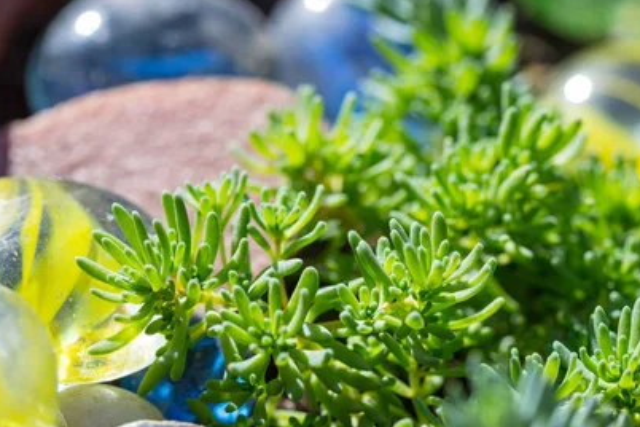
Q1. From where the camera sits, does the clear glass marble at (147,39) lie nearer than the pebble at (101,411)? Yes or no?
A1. No

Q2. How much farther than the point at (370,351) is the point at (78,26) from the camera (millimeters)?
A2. ~55mm

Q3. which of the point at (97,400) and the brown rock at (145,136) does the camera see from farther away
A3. The brown rock at (145,136)

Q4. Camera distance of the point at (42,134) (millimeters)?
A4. ~167mm

